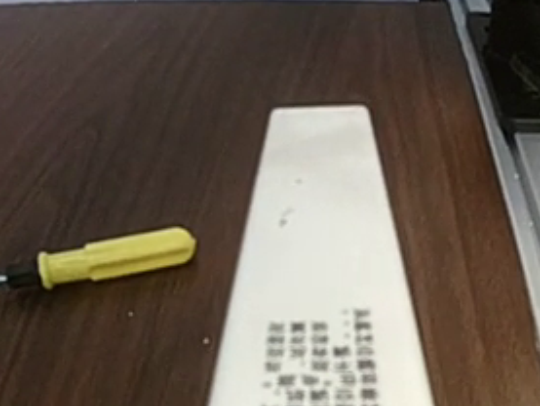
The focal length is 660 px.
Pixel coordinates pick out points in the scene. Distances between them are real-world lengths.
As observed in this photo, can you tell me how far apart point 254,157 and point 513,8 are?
22.4 cm

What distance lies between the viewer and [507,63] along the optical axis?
46.6 cm

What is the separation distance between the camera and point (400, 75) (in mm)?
498

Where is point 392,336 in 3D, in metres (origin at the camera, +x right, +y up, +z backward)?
(0.017, -0.019, -0.088)

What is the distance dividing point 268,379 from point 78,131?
0.40 metres

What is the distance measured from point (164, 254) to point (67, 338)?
0.07 metres

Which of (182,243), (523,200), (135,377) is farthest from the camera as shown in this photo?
(523,200)

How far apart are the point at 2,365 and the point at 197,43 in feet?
1.17

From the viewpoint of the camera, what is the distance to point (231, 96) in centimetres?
48.6

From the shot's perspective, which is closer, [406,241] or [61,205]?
[406,241]

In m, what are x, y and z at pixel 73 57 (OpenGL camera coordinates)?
(-0.178, 0.126, -0.560)

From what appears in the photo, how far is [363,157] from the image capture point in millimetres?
135

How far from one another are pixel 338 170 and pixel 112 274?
0.23 meters

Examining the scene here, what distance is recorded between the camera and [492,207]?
0.36 meters

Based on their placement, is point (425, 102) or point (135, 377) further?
point (425, 102)

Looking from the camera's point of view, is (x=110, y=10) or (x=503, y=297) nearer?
(x=503, y=297)

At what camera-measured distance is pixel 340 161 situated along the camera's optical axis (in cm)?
13.5

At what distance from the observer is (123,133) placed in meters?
0.45

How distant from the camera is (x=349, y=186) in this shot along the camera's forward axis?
12.5cm

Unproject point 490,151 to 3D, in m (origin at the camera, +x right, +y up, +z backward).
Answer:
(0.144, 0.032, -0.412)

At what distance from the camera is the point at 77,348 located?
0.30 m

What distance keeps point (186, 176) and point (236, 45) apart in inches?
7.62

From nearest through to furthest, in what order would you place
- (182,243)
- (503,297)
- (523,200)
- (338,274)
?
(338,274) → (503,297) → (182,243) → (523,200)
